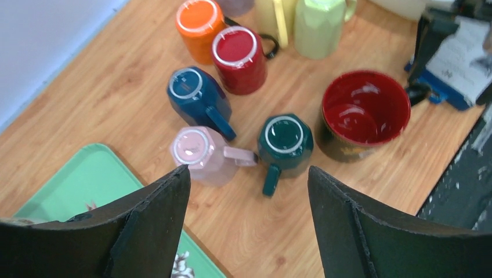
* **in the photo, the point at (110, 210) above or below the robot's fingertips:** below
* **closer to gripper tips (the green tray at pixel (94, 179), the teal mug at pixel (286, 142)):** the teal mug
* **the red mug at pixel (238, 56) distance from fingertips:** 11 inches
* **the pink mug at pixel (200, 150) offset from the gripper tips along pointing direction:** 5 inches
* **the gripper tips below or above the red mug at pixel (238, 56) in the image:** below
